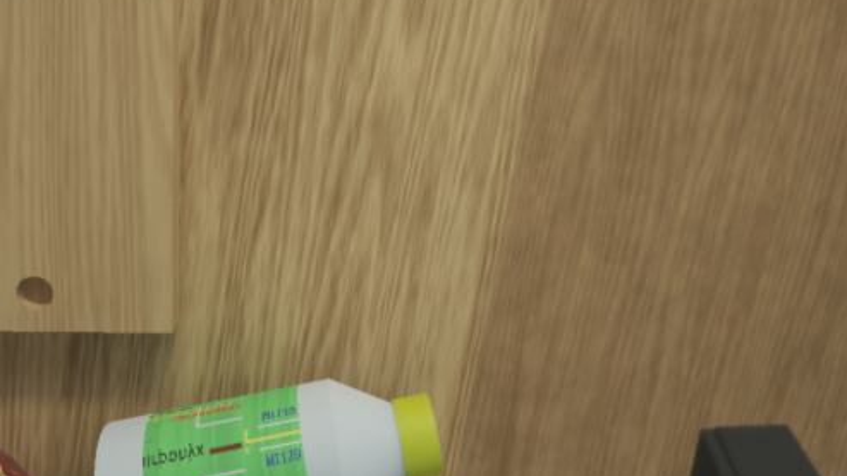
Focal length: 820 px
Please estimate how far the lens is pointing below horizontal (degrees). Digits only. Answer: 74
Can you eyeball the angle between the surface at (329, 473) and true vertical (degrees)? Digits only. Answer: 73
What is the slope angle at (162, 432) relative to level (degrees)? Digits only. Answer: 74
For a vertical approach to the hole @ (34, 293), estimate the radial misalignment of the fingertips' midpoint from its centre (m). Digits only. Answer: 0.099
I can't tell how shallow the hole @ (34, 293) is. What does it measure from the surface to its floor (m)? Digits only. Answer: 0.005
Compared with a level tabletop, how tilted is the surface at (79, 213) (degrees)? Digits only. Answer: 0
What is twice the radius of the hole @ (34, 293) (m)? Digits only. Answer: 0.012
